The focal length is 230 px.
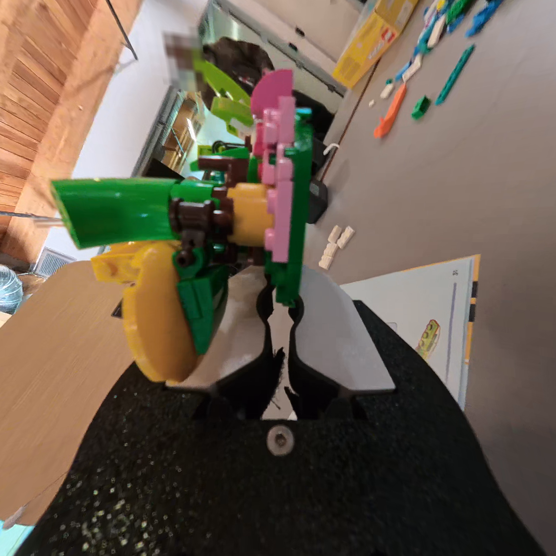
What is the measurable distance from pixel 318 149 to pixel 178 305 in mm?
536

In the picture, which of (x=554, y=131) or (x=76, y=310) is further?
(x=76, y=310)

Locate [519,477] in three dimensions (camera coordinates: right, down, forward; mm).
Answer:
(82, 68, 79)

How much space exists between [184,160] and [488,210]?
4594 mm

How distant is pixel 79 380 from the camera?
0.34 m

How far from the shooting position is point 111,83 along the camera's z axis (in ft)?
10.31

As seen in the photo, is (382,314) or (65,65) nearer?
(382,314)

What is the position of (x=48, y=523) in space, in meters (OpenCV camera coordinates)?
(-0.041, 0.044, 0.042)

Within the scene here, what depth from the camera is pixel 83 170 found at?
321.7cm

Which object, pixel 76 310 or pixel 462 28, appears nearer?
pixel 462 28

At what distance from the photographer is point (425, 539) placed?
0.124 ft

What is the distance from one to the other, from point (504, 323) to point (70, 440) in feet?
1.51

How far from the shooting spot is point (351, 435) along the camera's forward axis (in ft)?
0.17

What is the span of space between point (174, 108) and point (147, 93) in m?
0.36

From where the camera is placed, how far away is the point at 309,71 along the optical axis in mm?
3821

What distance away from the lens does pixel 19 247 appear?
10.347ft

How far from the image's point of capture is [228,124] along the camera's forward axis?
0.377 feet

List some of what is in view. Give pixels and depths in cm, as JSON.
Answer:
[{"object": "lego model", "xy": [228, 207], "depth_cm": 6.3}, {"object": "grey table", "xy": [436, 195], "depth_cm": 16.9}, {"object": "instruction booklet", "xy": [421, 316], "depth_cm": 13.9}, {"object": "yellow box", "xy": [370, 45], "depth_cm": 44.4}]
